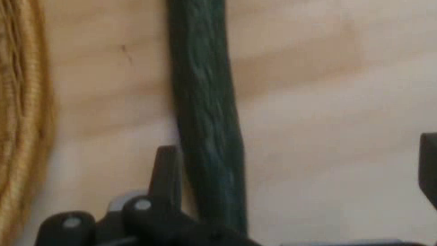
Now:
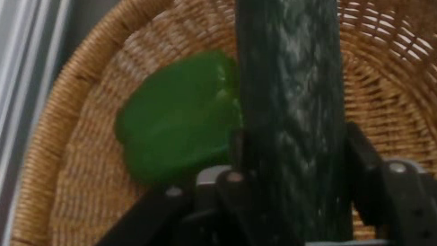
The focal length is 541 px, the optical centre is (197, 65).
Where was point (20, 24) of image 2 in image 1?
out of view
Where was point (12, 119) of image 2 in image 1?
out of view
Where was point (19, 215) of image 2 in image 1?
out of view
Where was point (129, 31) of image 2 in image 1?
out of view
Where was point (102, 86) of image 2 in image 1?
out of view
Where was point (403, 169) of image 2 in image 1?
on the gripper
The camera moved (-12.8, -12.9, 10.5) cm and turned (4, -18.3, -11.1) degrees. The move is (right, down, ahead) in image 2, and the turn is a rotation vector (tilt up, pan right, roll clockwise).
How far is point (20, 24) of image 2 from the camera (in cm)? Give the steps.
Same point in image 1: out of view, so can't triangulate
Depth by eye ≈ 40.0 cm
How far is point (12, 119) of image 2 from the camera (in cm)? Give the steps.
Same point in image 1: out of view, so can't triangulate
Depth by eye ≈ 37.4 cm
